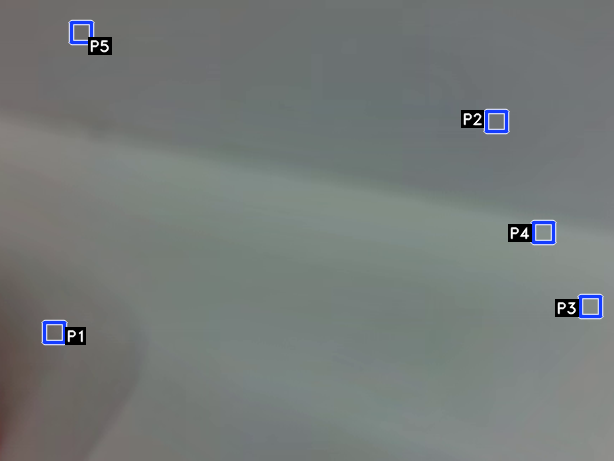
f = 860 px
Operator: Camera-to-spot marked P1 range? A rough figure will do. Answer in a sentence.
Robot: The depth is 42 cm.
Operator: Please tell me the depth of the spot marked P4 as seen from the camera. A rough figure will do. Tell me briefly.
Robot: 40 cm, roughly.
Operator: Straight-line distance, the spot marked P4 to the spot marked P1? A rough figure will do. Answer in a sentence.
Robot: My estimate is 24 cm.
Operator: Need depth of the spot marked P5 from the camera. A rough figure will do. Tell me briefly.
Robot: Around 43 cm.
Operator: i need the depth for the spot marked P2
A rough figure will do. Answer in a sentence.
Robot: The depth is 39 cm.
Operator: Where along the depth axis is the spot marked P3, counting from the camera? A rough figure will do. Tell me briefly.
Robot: About 38 cm.
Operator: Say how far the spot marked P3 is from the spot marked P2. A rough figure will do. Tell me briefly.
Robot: Looks like 9 cm.
